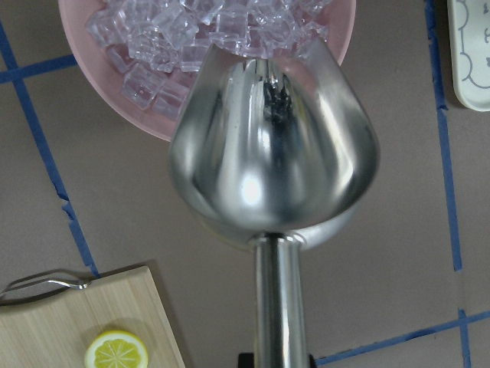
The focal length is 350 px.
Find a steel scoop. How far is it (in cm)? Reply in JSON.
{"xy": [272, 155], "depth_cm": 11.9}
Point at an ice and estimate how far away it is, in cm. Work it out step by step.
Pixel: (142, 83)
Endpoints: (125, 75), (155, 93)
Apparent size = √((155 - 125)² + (93 - 75)²) = 35 px
Actual size ≈ 2.6 cm
Depth = focal length · actual size / apparent size = 350 · 2.6 / 35 = 26.0 cm
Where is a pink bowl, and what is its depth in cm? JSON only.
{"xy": [104, 78], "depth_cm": 25.7}
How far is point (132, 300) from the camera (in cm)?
37.3
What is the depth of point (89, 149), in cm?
34.8
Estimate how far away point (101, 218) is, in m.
0.366
